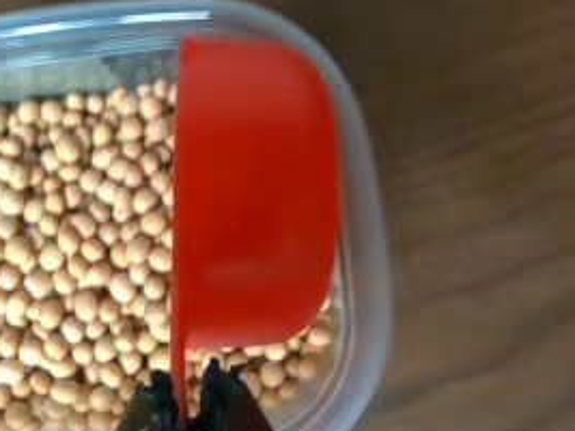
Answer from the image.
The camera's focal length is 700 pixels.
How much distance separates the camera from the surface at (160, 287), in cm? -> about 17.9 cm
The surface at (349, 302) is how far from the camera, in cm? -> about 16.6 cm
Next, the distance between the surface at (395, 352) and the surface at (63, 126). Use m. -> about 0.125 m
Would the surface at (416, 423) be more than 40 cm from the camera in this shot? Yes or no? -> no
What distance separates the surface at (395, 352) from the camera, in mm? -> about 232 mm
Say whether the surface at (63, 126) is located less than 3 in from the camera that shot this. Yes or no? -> no
